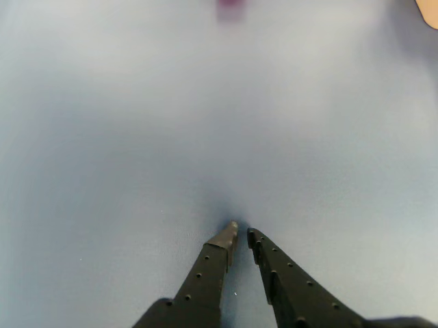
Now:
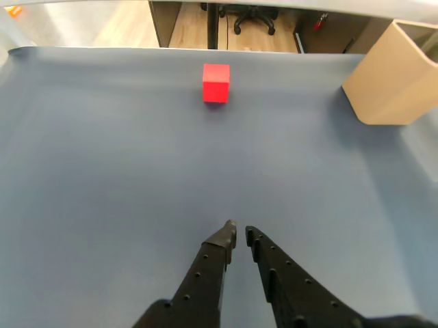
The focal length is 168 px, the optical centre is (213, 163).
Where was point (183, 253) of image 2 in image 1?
[187, 161]
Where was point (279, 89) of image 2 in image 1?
out of view
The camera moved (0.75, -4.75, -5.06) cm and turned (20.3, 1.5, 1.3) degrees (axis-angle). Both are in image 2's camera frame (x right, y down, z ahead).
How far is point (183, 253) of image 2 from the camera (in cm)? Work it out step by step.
Same point in image 1: (187, 161)
Lens distortion: small
With the camera's turn undone = (187, 161) rotated by (-20.3, -1.5, -1.3) degrees = (181, 224)
Shift in y = 224 - 253 = -29 px
Pixels from centre = 224 - 163 = 61 px
Depth = (focal length * move down - pixels from centre * move ahead) / shift = (168 * (-4.75) - 61 * (-5.06)) / (-29) = (-798 - (-308.66)) / (-29) = -489.34 / (-29) = 16.9 cm
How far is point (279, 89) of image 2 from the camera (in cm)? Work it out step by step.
Same point in image 1: out of view, so can't triangulate
Depth by eye ≈ 25.5 cm
